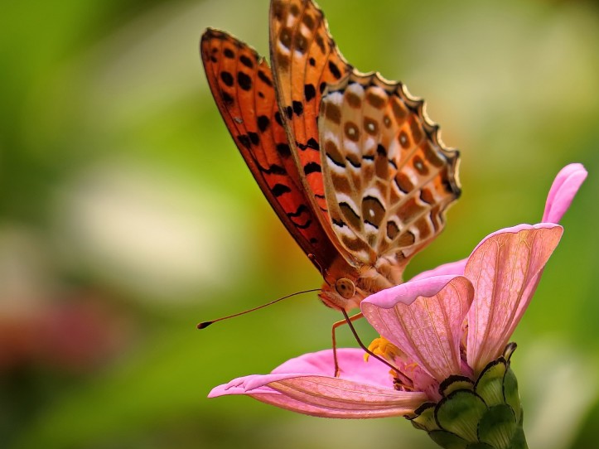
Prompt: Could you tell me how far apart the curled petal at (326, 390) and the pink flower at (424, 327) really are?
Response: 1.6 cm

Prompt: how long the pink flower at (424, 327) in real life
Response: 5.9 cm

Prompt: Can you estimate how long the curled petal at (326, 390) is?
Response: 2.9 cm

